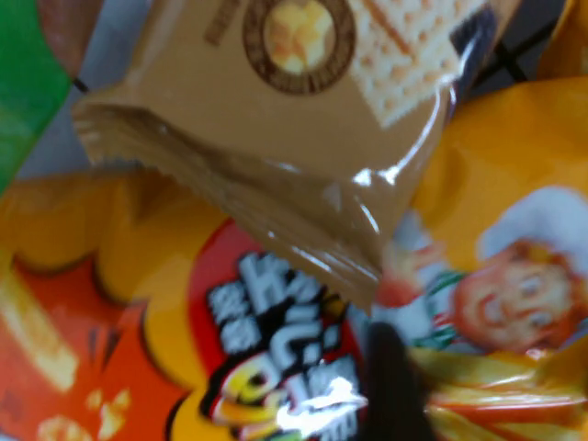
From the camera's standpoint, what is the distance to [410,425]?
2.99 inches

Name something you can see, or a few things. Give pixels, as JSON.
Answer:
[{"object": "brown cracker packet", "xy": [303, 120]}, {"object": "puffy orange-yellow bag", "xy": [231, 368]}]

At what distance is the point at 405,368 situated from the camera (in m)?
0.092

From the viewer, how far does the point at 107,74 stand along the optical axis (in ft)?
0.543

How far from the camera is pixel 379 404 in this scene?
81mm
